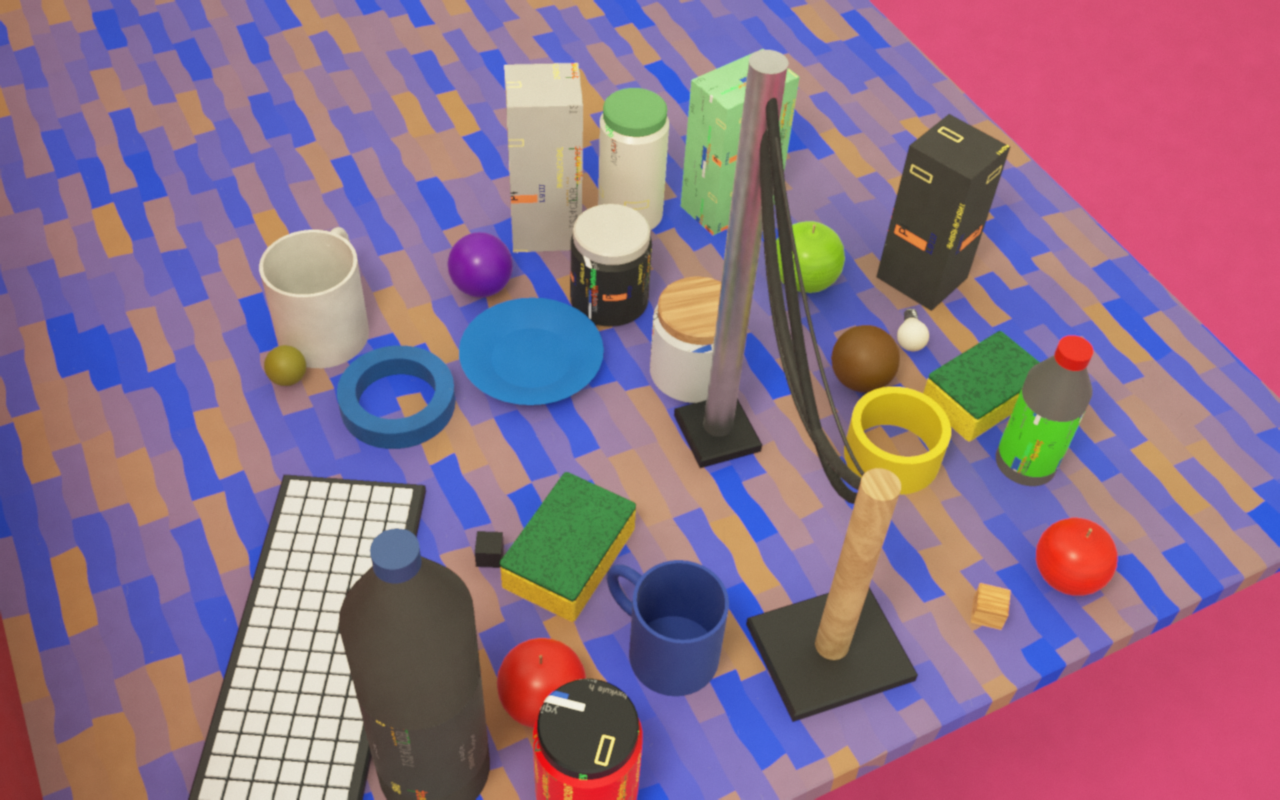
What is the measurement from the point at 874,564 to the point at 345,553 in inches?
18.06

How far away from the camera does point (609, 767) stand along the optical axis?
92.9 centimetres

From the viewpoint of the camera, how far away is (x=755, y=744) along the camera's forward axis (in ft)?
3.502

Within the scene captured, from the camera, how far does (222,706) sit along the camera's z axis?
1.054 m

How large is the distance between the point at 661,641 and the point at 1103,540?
402 millimetres

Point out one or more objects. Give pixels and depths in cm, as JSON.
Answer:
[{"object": "mug", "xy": [673, 614], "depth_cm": 113.3}]

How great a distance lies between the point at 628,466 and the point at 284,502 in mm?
314

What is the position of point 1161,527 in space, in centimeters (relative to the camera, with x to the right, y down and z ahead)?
(48.3, 11.8, 122.2)

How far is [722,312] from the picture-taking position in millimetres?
1127

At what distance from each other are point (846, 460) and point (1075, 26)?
2083 mm

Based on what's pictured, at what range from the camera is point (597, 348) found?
51.80 inches

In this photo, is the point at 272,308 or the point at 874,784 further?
the point at 874,784

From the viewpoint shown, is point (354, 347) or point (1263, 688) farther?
point (1263, 688)

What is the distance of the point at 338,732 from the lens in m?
1.044

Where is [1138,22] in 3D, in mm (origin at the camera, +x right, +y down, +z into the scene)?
(1127, -853, 2984)

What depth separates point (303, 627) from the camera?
3.607 feet

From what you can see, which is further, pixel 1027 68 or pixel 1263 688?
pixel 1027 68

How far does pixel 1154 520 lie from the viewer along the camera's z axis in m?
1.227
